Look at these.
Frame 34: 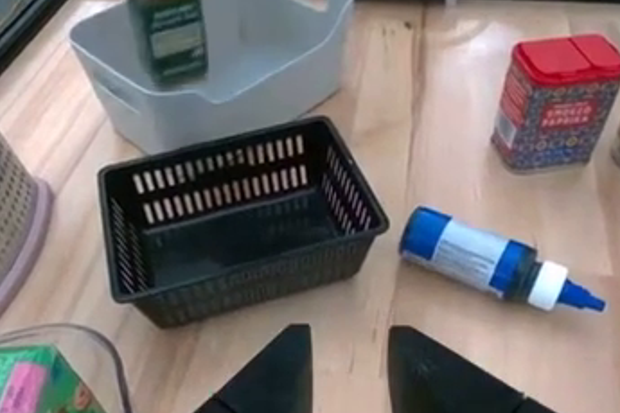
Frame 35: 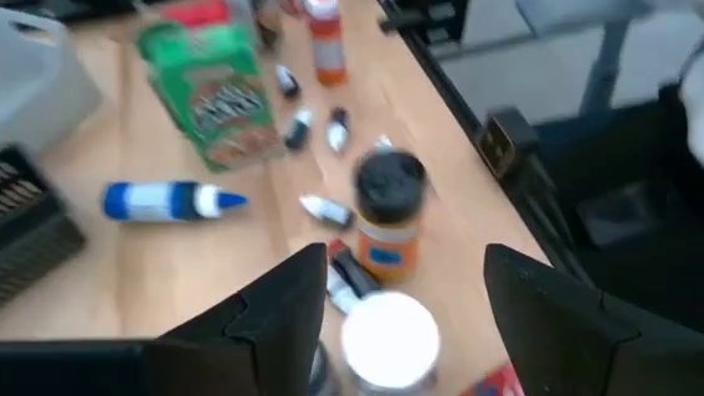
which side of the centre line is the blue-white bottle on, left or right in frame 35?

left

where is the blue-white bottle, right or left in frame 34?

right

